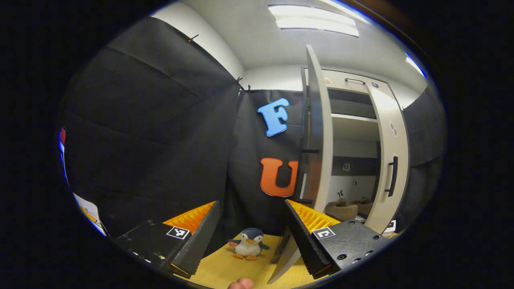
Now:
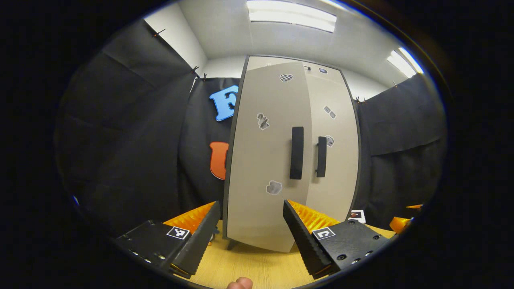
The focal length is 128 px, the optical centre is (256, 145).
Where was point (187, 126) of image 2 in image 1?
[237, 140]
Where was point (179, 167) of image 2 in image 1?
[227, 182]
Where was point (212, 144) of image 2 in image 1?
[263, 160]
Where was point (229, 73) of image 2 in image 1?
[273, 84]
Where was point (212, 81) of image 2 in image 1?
[257, 93]
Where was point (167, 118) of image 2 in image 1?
[216, 132]
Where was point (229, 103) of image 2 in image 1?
[279, 118]
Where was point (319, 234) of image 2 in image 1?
on the gripper
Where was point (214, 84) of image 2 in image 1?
[260, 96]
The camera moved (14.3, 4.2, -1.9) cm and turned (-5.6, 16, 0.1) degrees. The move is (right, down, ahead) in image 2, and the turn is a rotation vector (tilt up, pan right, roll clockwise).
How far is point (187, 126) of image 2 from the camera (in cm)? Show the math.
Same point in image 1: (237, 140)
Lens distortion: too large to triangulate
Estimated depth ≈ 98.4 cm
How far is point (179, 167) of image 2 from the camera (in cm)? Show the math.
Same point in image 1: (227, 182)
Lens distortion: too large to triangulate
Estimated depth ≈ 93.3 cm
